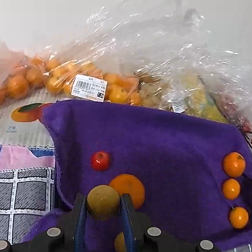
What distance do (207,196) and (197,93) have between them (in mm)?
189

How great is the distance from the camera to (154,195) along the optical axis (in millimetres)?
203

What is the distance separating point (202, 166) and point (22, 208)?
0.261m

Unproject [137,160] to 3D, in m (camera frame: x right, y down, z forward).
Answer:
(0.015, 0.046, 0.232)

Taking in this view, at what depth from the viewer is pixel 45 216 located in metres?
0.121

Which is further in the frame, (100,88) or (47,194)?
(100,88)

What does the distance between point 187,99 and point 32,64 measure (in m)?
0.292

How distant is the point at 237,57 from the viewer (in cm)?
25.1

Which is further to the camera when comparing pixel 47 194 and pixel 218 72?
pixel 218 72

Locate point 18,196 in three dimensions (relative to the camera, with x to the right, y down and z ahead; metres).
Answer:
(-0.115, 0.074, 0.152)

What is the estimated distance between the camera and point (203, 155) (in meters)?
0.275

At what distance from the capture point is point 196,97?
31.7cm

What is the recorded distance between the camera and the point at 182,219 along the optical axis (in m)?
0.191

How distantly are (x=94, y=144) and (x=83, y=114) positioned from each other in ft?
0.141

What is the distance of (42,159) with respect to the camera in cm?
19.5

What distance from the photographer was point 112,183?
0.173m

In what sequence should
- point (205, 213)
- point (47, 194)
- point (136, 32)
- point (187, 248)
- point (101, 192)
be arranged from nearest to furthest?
point (187, 248) → point (101, 192) → point (47, 194) → point (205, 213) → point (136, 32)
